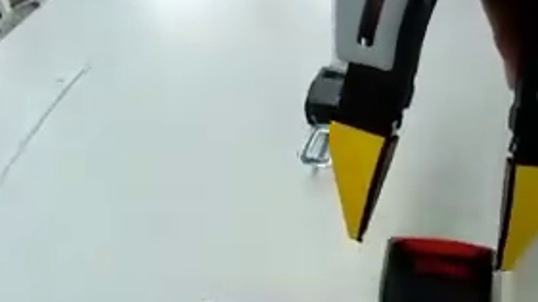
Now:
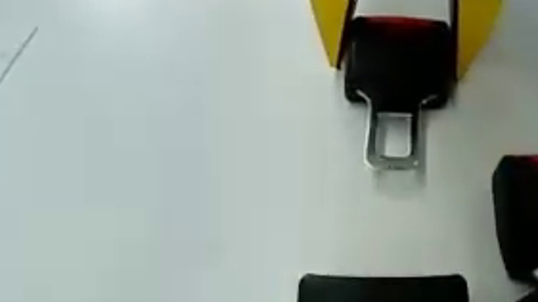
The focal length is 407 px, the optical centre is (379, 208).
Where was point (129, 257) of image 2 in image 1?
[143, 251]
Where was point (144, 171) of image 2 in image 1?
[167, 191]
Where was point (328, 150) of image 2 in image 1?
[298, 198]
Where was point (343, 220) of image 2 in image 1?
[293, 252]
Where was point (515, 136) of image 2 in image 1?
[450, 205]
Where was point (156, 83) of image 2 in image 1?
[189, 124]
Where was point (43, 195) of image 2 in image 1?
[90, 194]
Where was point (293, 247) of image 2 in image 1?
[254, 265]
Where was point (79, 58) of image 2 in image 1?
[135, 89]
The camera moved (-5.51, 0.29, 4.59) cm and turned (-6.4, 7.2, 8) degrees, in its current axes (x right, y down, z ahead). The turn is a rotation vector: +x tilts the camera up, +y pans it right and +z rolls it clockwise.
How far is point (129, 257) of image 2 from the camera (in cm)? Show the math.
In image 1: (143, 251)
Lens distortion: too large to triangulate
Estimated depth: about 15.1 cm
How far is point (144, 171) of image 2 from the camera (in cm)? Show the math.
In image 1: (167, 191)
Lens distortion: too large to triangulate
Estimated depth: about 17.2 cm
